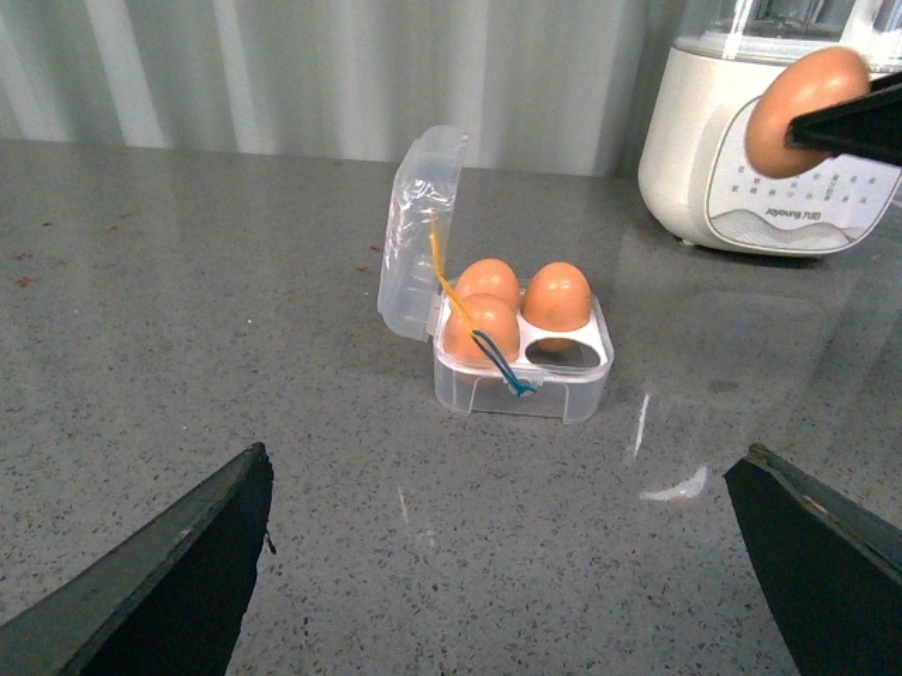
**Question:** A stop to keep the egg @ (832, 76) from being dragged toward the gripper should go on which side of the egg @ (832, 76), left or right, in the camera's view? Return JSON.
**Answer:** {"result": "left"}

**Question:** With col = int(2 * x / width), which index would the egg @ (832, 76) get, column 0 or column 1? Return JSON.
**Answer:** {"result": "column 1"}

